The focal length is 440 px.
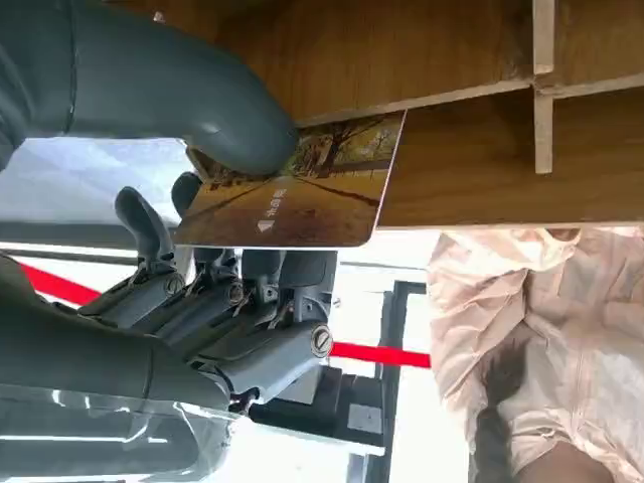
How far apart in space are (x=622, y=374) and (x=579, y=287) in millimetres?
138

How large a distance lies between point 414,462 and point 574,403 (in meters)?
2.430

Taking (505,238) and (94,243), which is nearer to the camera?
(505,238)

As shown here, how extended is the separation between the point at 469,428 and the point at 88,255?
9.575 ft

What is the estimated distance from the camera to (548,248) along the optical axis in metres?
0.560

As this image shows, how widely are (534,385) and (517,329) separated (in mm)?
86

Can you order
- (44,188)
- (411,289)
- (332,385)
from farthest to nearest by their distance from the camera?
(411,289)
(44,188)
(332,385)

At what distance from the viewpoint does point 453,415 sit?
71.5cm

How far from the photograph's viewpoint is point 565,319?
67.2 centimetres

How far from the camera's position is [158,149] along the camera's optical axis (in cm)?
197.6

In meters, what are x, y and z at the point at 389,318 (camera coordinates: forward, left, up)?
(3.220, -0.486, -0.561)

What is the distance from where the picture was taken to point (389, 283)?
3.231m

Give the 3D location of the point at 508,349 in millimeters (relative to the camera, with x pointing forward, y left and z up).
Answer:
(681, -281, -164)

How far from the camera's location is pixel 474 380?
2.268ft

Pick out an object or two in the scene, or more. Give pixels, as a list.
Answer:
- card (304, 192)

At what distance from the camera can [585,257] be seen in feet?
2.226

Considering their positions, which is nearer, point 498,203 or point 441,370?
point 498,203

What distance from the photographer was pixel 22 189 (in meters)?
2.608
